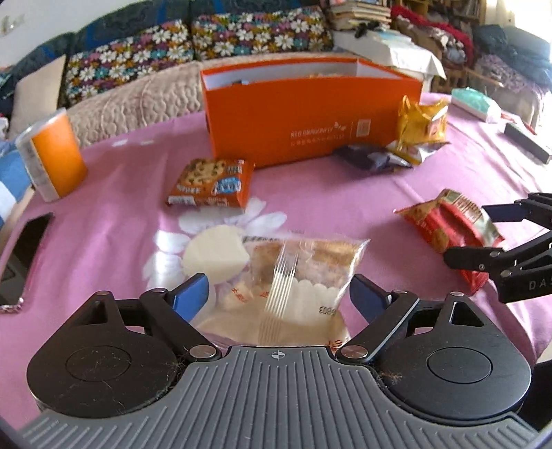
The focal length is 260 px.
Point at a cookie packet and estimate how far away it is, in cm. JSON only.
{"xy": [212, 183], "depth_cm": 24.6}
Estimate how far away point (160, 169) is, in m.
0.31
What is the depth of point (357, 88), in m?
0.26
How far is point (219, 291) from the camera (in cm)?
18.1
